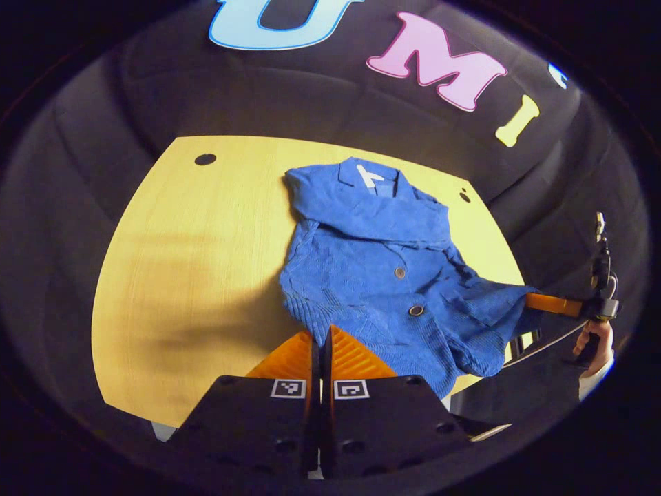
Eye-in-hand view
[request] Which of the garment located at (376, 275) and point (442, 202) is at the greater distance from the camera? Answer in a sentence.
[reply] As for the garment located at (376, 275) and point (442, 202), the farther away is point (442, 202).
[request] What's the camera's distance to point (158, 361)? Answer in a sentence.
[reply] Point (158, 361) has a depth from the camera of 0.200 m.
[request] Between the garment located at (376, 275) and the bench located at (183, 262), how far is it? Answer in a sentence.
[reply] The distance from the bench located at (183, 262) to the garment located at (376, 275) is 0.326 m.
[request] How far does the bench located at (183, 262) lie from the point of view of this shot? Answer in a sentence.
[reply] The depth of the bench located at (183, 262) is 0.299 m.
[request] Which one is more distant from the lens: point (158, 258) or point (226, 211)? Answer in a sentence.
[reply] Looking at point (158, 258) and point (226, 211), the one further back is point (226, 211).
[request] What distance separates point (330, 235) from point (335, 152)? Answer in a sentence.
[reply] Measured in 3D, the distance from point (330, 235) to point (335, 152) is 0.355 m.
